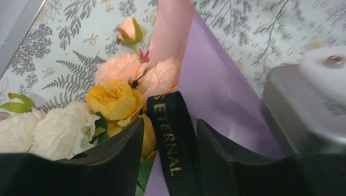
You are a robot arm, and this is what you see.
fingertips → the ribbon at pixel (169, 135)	13 mm.
